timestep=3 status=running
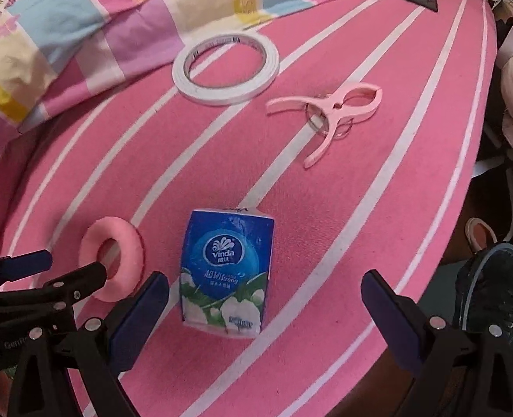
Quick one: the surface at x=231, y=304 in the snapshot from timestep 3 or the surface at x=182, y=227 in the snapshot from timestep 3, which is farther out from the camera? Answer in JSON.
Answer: {"answer": "surface at x=182, y=227 in the snapshot from timestep 3"}
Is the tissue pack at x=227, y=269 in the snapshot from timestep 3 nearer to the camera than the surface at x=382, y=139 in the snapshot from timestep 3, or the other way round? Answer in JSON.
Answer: {"answer": "tissue pack at x=227, y=269 in the snapshot from timestep 3"}
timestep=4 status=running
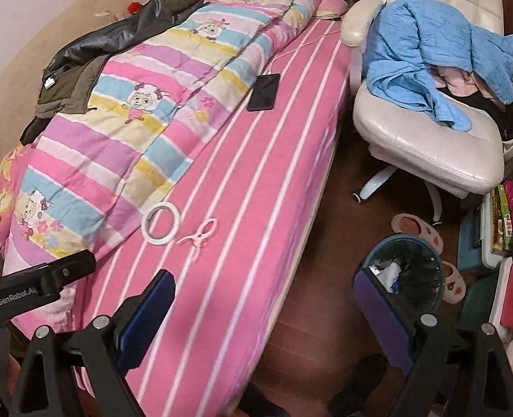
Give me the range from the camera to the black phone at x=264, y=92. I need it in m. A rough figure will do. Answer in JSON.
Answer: {"answer_m": 0.63}
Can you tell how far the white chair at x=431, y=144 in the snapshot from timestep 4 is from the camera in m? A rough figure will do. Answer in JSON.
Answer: {"answer_m": 0.48}
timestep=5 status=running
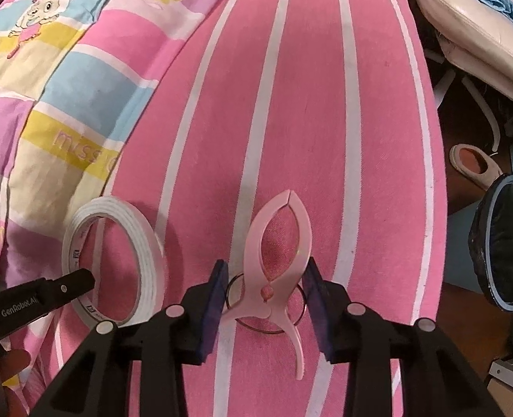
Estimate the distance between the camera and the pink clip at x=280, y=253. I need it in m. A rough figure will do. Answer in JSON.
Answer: {"answer_m": 0.14}
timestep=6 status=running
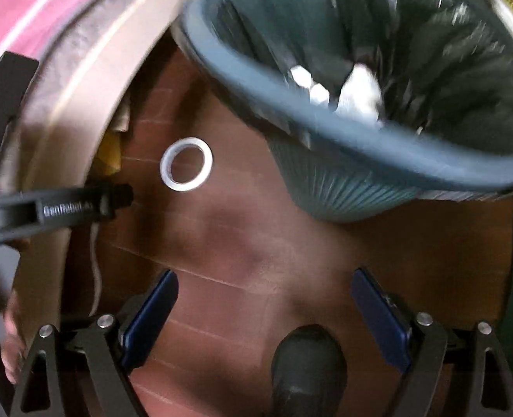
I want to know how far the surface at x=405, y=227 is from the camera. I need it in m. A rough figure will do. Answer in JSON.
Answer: {"answer_m": 0.34}
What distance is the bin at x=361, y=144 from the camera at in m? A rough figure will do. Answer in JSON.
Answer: {"answer_m": 0.07}
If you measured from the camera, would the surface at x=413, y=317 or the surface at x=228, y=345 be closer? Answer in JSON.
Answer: {"answer": "surface at x=413, y=317"}
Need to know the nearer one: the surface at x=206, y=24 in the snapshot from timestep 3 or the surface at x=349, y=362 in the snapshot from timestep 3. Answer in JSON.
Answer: {"answer": "surface at x=349, y=362 in the snapshot from timestep 3"}
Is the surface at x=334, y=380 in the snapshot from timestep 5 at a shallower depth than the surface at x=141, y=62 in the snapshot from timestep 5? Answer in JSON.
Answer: {"answer": true}
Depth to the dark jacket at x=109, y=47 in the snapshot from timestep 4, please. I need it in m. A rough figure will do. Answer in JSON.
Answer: {"answer_m": 0.52}
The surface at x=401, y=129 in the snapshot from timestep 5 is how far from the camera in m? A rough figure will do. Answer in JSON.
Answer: {"answer_m": 0.15}
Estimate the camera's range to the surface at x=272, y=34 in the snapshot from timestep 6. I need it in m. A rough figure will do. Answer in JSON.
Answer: {"answer_m": 0.19}
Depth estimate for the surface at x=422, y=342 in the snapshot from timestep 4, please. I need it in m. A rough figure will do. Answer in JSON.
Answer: {"answer_m": 0.06}
